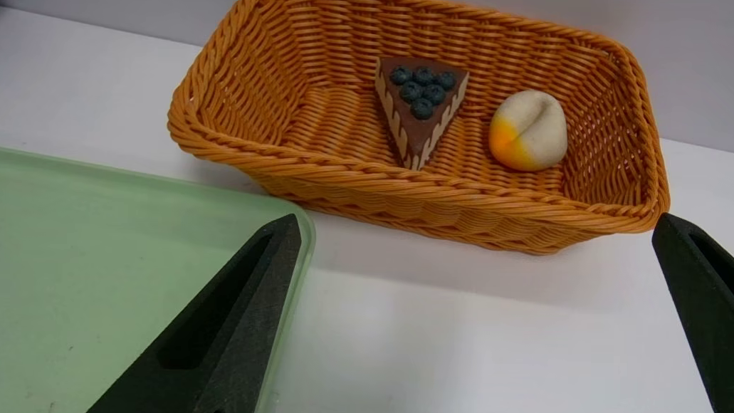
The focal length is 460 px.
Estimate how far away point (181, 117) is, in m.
0.25
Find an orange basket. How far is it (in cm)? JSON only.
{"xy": [416, 196], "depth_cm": 25.3}
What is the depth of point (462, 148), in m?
0.38
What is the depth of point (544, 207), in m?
0.26
